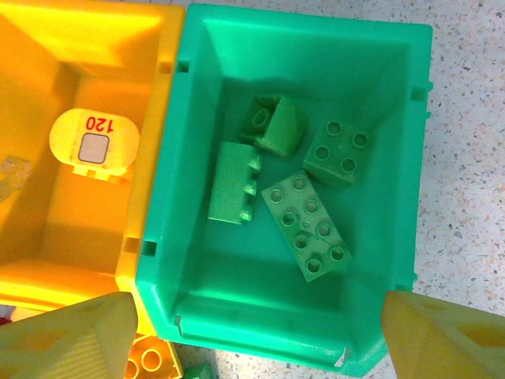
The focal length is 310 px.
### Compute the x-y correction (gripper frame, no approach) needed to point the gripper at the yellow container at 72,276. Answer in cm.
It's 11.6 centimetres to the left and 6.1 centimetres down.

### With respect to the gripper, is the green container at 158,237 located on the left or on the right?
It's left for the green container at 158,237.

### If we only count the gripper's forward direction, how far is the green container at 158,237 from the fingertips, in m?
0.049 metres along the approach axis.

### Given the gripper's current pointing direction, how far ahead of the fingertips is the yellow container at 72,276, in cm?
Roughly 8.1 centimetres.

